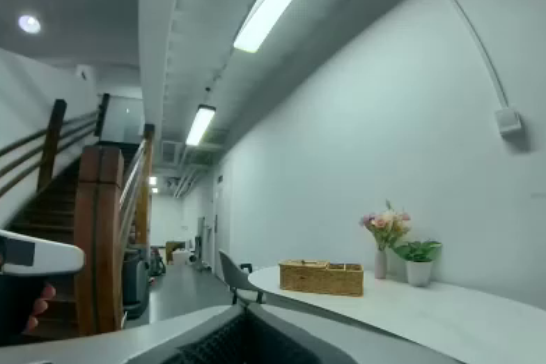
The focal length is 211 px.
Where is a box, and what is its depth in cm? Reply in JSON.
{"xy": [321, 277], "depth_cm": 73.5}
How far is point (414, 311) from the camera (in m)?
0.485
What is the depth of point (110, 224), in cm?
76.9
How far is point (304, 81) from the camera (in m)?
1.629
